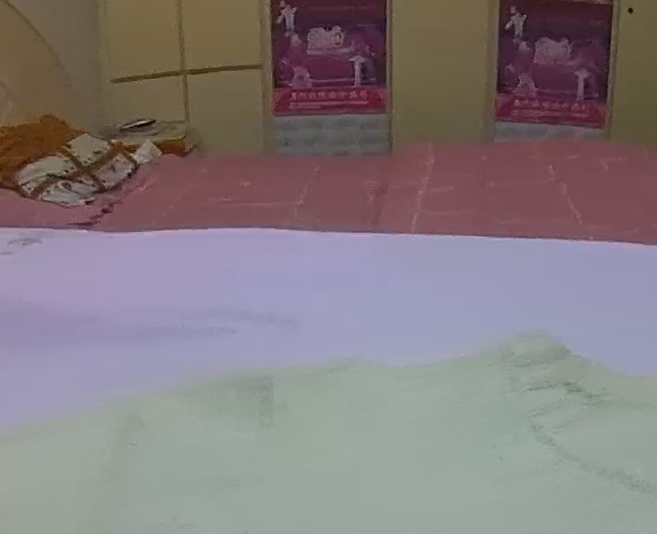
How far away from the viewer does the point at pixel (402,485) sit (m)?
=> 0.17
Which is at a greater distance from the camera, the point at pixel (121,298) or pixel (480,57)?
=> pixel (480,57)
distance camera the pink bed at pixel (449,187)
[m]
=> 1.41
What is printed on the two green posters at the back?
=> The two posters at the back are purple and pink rather than green, and they show pale figures and lettering.
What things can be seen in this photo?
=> There is a pink bed-like surface with a lilac sheet and a pale green area in front, a patterned white bundle, an orange-brown fuzzy item, and two purple-and-pink posters at the back.
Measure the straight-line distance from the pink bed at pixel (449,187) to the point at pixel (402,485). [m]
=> 1.28
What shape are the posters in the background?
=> The posters are rectangular.
